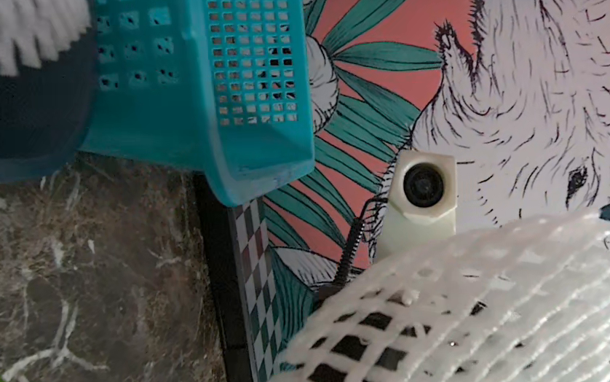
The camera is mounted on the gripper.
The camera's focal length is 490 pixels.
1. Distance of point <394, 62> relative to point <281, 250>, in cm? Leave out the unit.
30.7
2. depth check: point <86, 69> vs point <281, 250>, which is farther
point <281, 250>
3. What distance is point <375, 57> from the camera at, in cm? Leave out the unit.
72.7
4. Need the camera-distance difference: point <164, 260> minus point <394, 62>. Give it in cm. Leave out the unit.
-31.8
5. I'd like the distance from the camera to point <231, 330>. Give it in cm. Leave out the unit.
51.0
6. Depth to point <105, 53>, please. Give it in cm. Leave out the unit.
22.0
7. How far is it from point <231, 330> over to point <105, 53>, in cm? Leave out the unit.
34.4
